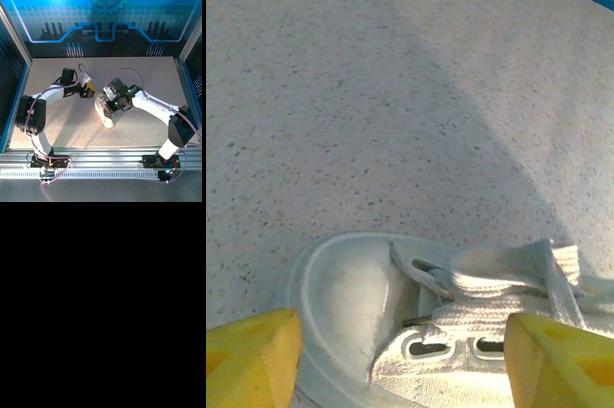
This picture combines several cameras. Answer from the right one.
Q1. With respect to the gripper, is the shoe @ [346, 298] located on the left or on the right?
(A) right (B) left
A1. (B)

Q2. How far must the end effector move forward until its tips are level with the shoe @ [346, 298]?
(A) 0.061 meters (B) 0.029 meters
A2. (A)

